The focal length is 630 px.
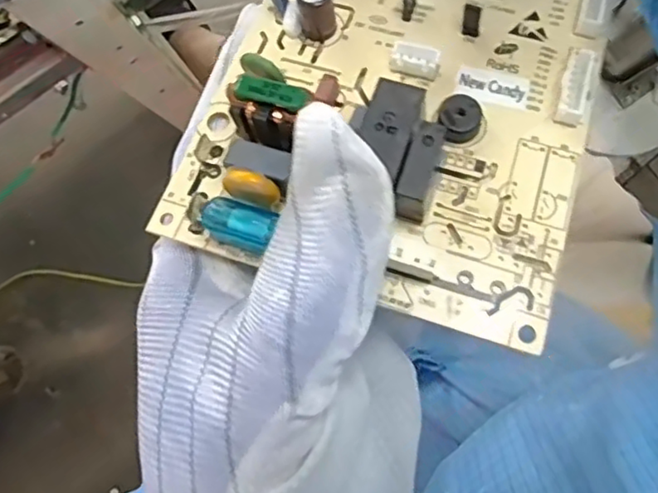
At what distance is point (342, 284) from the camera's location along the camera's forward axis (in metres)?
0.13

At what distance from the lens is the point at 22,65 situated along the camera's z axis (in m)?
0.40

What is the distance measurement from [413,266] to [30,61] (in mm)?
344

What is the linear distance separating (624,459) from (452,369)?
16.4cm

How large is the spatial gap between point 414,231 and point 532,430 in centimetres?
13.6

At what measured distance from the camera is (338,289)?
5.25 inches

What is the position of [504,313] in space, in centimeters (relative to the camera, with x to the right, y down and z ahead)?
(4.2, 1.5, 14.9)

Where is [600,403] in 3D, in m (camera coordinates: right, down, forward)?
(0.102, 0.056, 0.242)

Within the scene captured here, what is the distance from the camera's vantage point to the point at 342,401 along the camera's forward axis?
0.16m

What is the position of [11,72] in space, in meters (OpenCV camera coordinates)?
(-0.195, -0.111, 0.399)

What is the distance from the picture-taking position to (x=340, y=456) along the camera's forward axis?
0.16 m

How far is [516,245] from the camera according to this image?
0.15 metres

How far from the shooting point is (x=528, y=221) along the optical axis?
15.4 centimetres

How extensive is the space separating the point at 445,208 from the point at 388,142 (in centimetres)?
2.4

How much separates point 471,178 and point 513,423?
0.14 metres

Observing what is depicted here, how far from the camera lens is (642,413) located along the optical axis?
0.23 metres

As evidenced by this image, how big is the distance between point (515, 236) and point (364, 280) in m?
0.04

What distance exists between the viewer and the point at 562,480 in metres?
0.23
